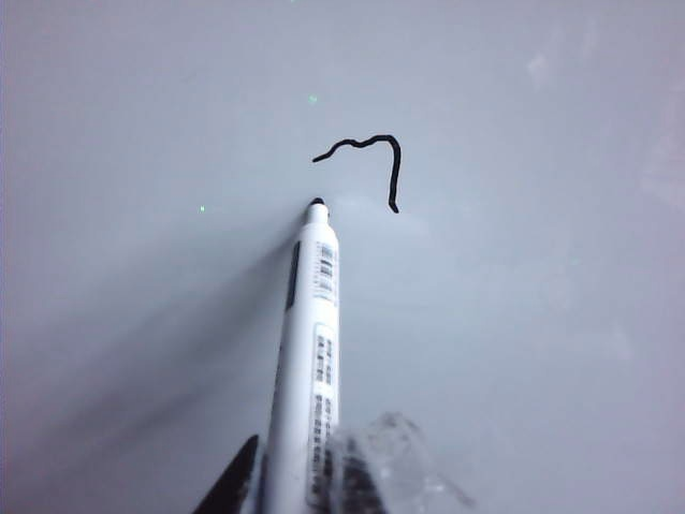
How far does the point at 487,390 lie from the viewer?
18.3 centimetres

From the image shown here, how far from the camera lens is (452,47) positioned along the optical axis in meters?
0.151

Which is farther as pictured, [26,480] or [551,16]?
[26,480]

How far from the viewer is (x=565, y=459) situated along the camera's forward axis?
18.3 cm

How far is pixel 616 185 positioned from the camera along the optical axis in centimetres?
15.0

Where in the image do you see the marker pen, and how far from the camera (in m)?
[310,353], 0.109 m

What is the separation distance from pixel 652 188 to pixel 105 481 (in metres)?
0.236

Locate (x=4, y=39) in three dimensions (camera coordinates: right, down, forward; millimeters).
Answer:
(-124, -80, 179)

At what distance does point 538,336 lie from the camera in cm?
17.1

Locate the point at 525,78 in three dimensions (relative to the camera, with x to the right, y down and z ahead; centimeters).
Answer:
(5.6, -5.4, 14.8)

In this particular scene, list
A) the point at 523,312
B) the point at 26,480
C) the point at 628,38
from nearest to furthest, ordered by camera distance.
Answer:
1. the point at 628,38
2. the point at 523,312
3. the point at 26,480

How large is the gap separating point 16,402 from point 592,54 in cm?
24.9

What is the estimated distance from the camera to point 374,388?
7.60 inches

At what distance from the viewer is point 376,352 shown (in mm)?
188

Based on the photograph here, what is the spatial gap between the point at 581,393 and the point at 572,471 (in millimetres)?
34

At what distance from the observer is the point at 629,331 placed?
0.163 meters

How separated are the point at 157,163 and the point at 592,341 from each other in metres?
0.168
